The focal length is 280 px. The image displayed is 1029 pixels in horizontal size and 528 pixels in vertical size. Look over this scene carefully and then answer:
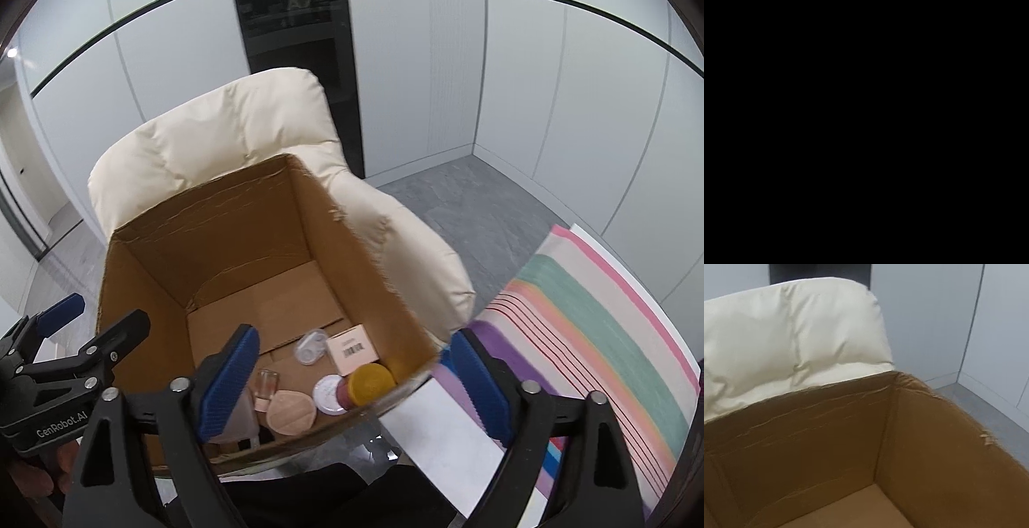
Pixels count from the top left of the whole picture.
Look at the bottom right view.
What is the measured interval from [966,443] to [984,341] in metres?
1.369

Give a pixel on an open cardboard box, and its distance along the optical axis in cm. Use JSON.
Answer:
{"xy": [961, 457], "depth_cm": 28.9}

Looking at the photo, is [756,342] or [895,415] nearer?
[895,415]

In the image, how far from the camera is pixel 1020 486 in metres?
0.227

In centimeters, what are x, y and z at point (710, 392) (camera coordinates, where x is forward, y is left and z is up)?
(38.0, 23.7, 1.6)

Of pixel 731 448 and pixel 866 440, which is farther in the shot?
pixel 866 440

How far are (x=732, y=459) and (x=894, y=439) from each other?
216 millimetres

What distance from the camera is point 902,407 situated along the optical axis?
35.2cm

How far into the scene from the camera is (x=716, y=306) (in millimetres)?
381

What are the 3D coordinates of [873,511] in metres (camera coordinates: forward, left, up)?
(0.403, -0.012, -0.179)

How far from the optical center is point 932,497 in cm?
34.2

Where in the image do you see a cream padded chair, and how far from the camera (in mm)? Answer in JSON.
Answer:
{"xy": [741, 348], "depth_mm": 403}

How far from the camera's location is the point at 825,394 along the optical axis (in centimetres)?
30.0

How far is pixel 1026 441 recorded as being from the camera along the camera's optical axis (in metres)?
1.294

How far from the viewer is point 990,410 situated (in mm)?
1485

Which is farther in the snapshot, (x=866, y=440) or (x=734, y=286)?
(x=734, y=286)

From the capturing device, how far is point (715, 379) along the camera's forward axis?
1.268 ft

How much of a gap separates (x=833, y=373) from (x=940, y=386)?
123.2 centimetres

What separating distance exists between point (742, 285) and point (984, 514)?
0.802m
